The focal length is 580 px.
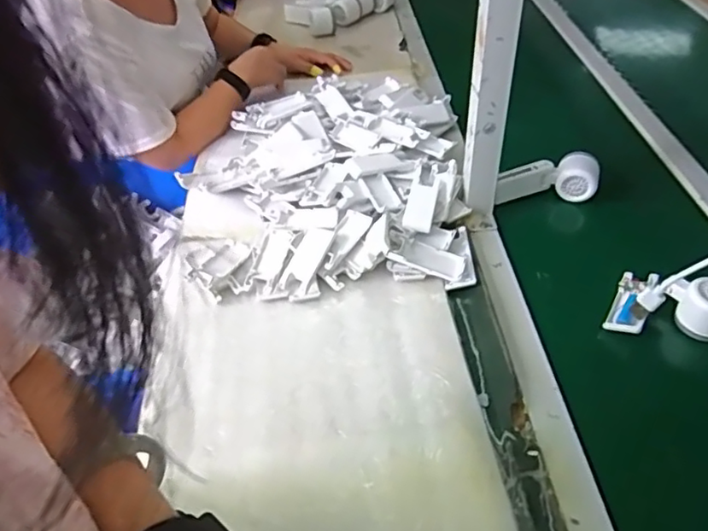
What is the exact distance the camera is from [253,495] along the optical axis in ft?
1.78

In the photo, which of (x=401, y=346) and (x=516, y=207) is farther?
(x=516, y=207)

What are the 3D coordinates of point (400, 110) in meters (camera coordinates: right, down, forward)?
(0.080, -0.263, 0.981)

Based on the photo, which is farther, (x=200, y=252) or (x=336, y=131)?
(x=336, y=131)

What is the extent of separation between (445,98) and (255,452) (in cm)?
70.0

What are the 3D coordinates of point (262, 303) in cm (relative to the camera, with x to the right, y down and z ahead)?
(-11.4, 4.7, 72.3)

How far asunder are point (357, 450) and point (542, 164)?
515mm

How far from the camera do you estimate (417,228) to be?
0.78 meters

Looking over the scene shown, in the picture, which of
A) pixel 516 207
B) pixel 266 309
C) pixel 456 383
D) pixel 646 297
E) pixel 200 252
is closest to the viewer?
pixel 646 297

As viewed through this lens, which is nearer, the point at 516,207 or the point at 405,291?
the point at 405,291

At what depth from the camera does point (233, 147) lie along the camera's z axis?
940 mm

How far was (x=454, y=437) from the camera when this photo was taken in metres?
0.58

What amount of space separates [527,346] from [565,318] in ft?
0.60

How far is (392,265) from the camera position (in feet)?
2.42

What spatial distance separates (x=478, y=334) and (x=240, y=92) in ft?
2.05

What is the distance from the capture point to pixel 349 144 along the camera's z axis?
0.89 meters

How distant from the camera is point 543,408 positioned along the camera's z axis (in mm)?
606

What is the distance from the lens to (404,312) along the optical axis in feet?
2.32

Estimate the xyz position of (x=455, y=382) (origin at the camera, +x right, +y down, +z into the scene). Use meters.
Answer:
(0.111, 0.127, 0.631)

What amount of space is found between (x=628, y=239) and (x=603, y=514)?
44.9 cm

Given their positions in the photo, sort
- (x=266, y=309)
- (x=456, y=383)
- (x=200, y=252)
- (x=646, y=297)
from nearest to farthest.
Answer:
(x=646, y=297) → (x=456, y=383) → (x=266, y=309) → (x=200, y=252)

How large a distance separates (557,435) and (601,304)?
279mm

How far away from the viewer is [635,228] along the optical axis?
2.793ft
